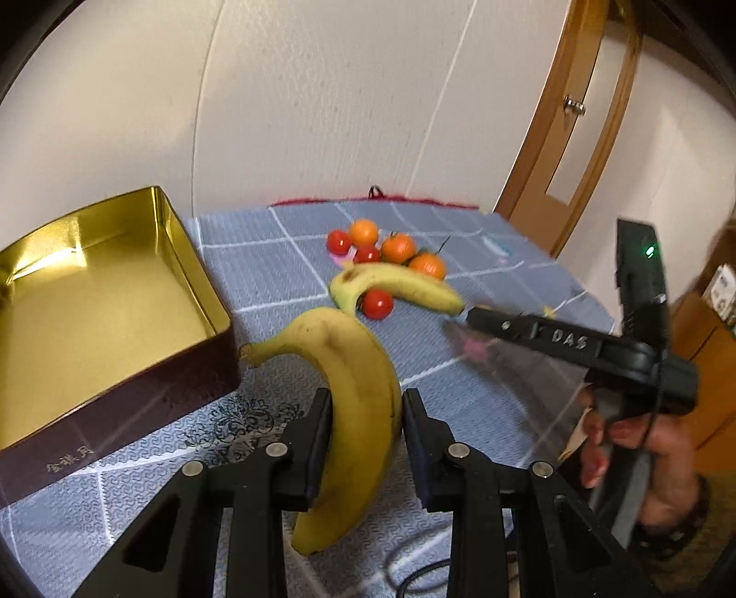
Which sits in front relative to the camera, pixel (x=406, y=258) or pixel (x=185, y=346)?
Closer: pixel (x=185, y=346)
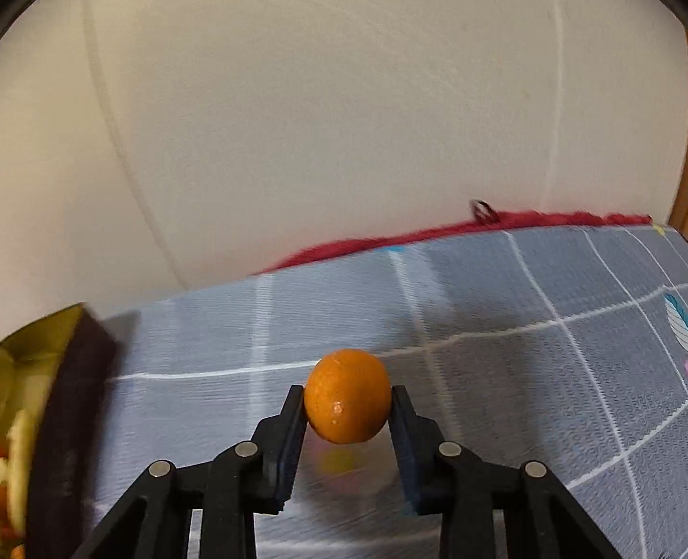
Which sits in front relative to the camera, pixel (x=451, y=309) or pixel (x=326, y=266)?
Closer: pixel (x=451, y=309)
